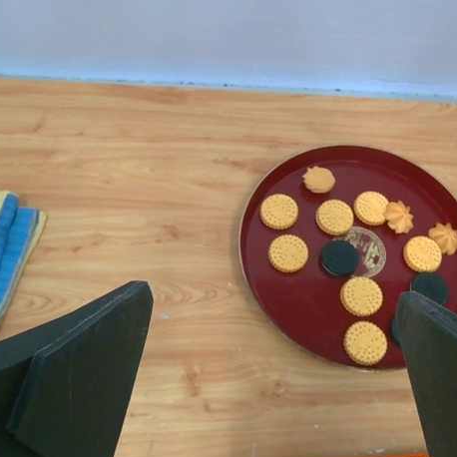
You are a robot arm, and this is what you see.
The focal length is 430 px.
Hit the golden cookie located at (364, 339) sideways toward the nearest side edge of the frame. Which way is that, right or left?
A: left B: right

B: right

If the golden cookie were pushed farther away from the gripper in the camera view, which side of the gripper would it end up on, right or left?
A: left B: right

B: right

